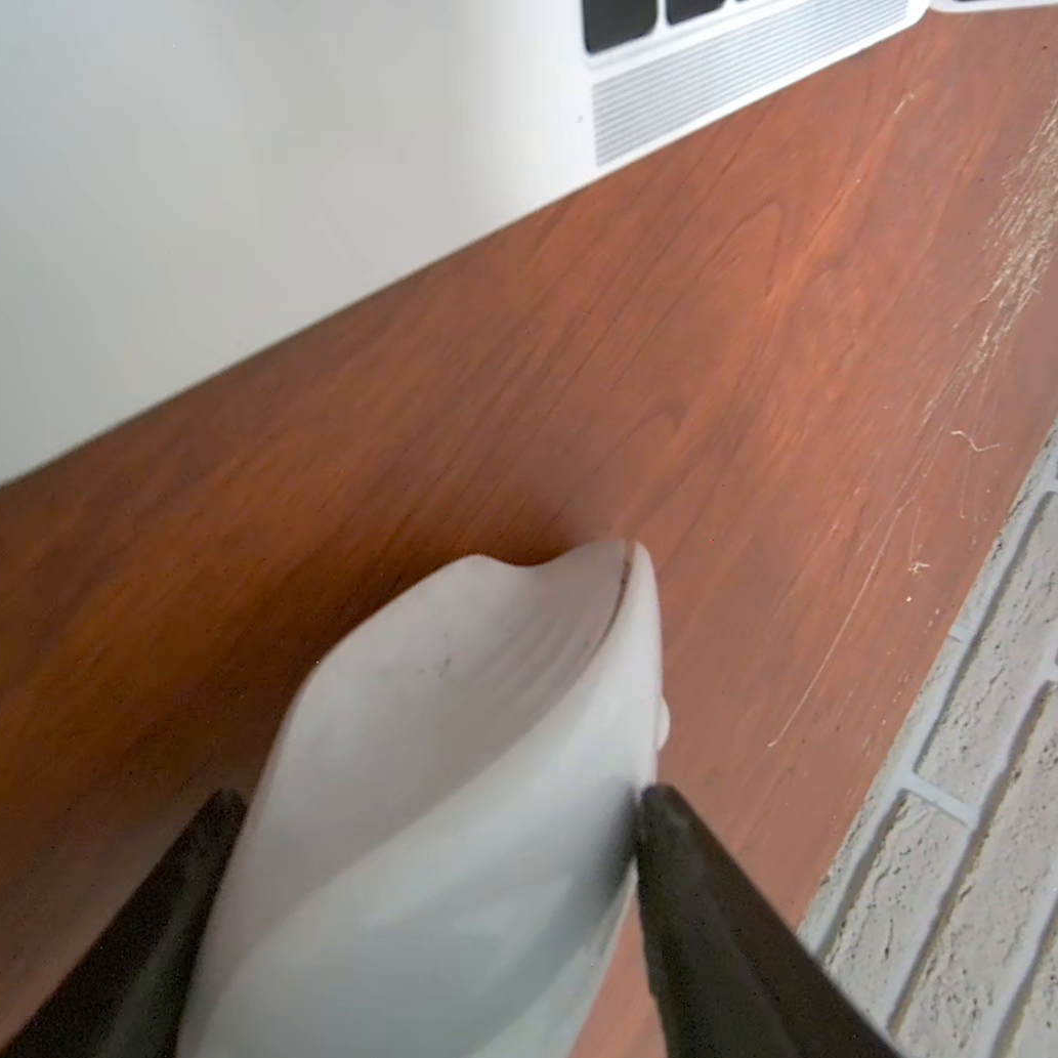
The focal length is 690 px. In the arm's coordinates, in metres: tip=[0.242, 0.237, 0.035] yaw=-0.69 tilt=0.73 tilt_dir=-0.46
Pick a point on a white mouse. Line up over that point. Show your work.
White mouse: at (461, 687)
Going straight down, the gripper lands at: (457, 832)
Offset right in the picture ~ -0.001 m
Offset up in the picture ~ 0.023 m
Picture right, in the arm's axes = (cos(yaw), sin(yaw)) = (cos(-0.69), sin(-0.69)) = (0.771, -0.637)
Picture up, in the arm's axes = (-sin(yaw), cos(yaw)) = (0.637, 0.771)
Move = offset right * picture right + offset up * picture up = -0.001 * (0.771, -0.637) + 0.023 * (0.637, 0.771) = (0.014, 0.018) m
New position = tip + move = (0.242, 0.237) + (0.014, 0.018) = (0.256, 0.255) m
Length of the move = sqrt(0.014**2 + 0.018**2) = 0.023 m
Lined up before the move (within 0.02 m)? 0.023 >= 0.02, so no
